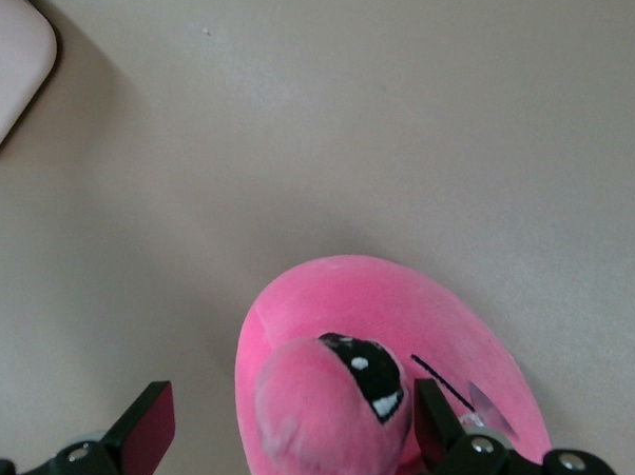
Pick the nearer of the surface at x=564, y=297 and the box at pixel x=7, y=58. the surface at x=564, y=297
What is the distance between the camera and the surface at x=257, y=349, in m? 0.199 meters
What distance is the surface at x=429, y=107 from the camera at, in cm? 30.2 centimeters
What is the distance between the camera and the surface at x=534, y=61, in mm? 279 millimeters
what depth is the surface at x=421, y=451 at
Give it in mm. 135 millimeters
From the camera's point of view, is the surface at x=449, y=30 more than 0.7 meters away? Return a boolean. false
